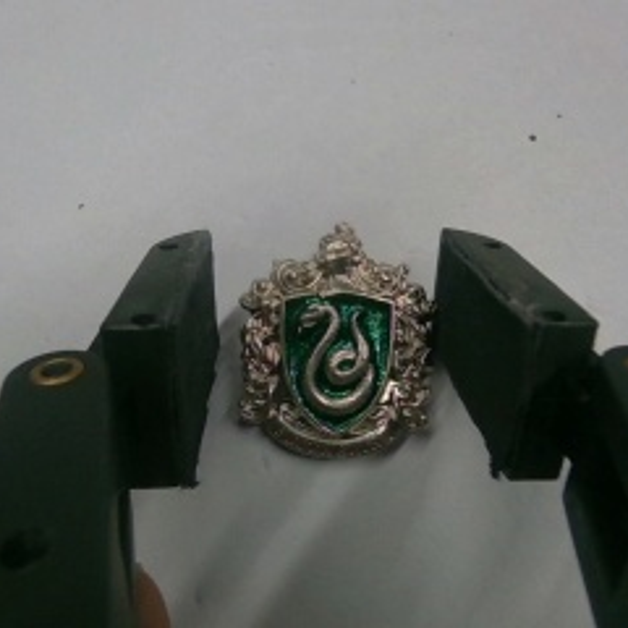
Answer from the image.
**Question:** Can you tell whether the small metal crest badge at x=336, y=331 is broader than 2 centimeters? Format: JSON
**Answer:** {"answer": true}

**Question:** Work out how far the small metal crest badge at x=336, y=331 is from the camera's viewpoint. Measure in cm. Format: JSON
**Answer:** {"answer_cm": 9.7}

